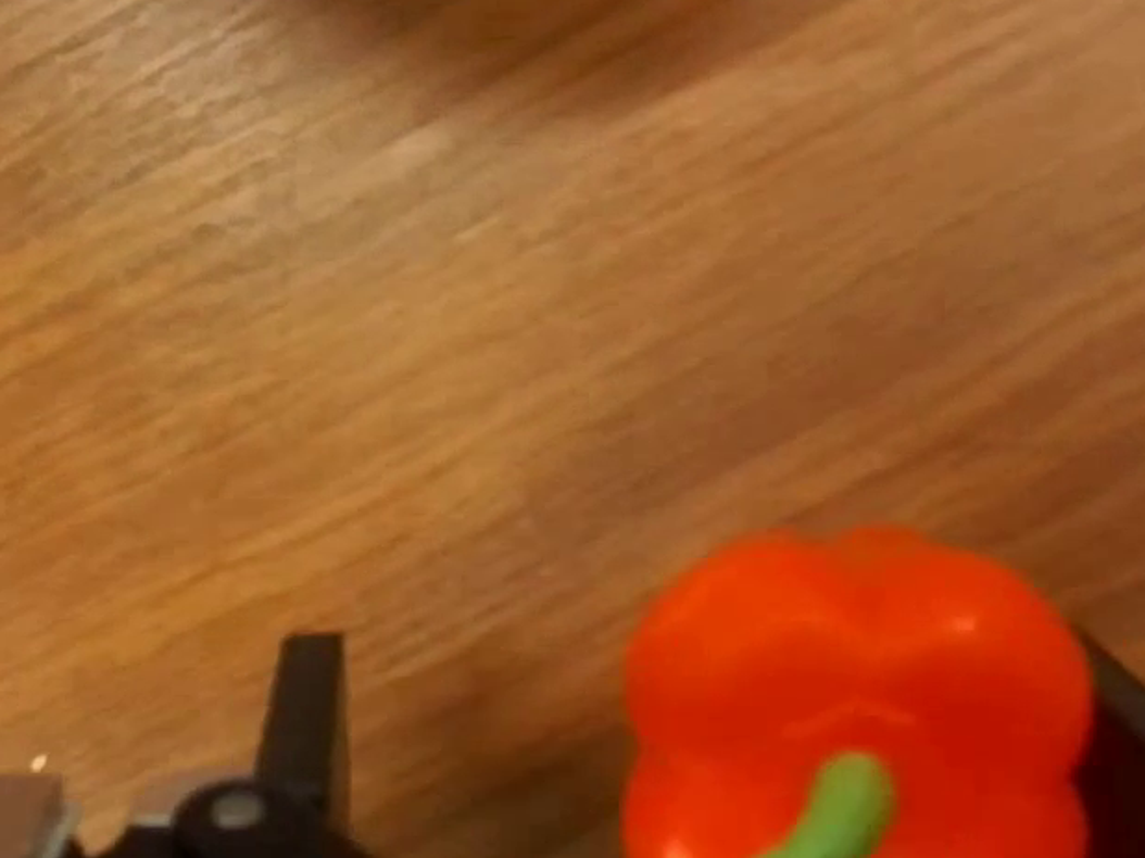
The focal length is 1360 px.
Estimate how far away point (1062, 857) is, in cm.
13.1
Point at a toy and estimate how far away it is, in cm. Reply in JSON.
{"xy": [856, 675], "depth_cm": 12.8}
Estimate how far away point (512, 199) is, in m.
0.191
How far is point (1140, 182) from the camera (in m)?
0.175
